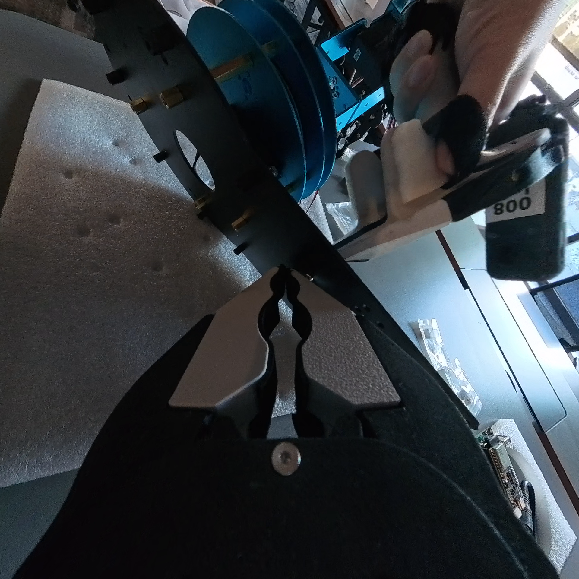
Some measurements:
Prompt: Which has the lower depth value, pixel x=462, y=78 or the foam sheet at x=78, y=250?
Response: Pixel x=462, y=78

